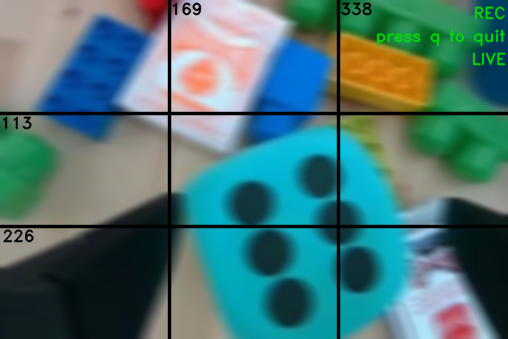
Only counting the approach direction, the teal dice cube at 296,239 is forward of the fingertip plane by 1.9cm.
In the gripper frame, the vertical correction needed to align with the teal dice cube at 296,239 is 2.4cm down.
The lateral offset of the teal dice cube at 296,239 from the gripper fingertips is 0.4cm left.
